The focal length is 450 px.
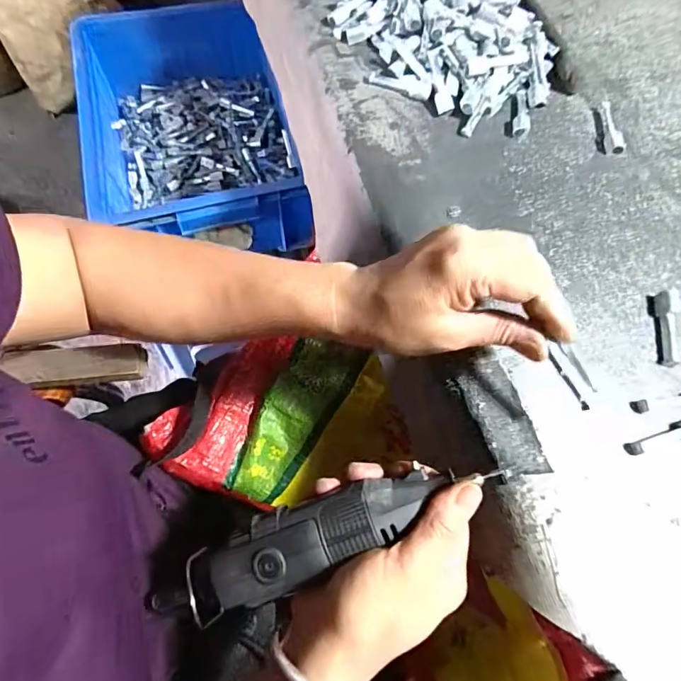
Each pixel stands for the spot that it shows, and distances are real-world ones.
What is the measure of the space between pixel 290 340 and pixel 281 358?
21 millimetres

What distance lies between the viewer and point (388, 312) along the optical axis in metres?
0.254

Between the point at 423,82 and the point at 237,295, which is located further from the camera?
the point at 423,82

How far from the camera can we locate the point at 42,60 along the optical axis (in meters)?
1.346

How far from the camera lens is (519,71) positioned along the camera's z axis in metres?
0.421

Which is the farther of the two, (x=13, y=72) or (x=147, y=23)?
(x=13, y=72)

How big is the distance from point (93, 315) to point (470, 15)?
0.423 m

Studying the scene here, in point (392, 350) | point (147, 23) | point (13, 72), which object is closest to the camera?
point (392, 350)

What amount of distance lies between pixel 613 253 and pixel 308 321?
0.858ft

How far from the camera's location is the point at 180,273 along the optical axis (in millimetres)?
282

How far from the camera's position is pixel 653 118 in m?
0.436

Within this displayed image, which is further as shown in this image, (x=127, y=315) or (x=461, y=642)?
(x=461, y=642)

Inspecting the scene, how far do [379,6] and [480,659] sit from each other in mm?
630

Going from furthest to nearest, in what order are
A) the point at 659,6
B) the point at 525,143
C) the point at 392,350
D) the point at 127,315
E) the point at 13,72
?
the point at 13,72, the point at 659,6, the point at 525,143, the point at 127,315, the point at 392,350

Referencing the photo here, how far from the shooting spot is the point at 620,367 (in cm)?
31.7

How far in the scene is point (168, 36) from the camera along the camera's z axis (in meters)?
0.732

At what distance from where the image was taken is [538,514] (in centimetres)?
26.6

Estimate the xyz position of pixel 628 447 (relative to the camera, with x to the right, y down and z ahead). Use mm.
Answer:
(187, 70, 290)

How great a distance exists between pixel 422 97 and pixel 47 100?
155.3cm

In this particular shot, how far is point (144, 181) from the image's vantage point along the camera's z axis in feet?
2.313

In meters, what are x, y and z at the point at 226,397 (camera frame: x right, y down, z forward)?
(-0.110, 0.055, 0.432)

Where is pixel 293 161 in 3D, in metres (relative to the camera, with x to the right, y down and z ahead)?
(-0.076, -0.288, 0.720)

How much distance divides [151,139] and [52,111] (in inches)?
43.98
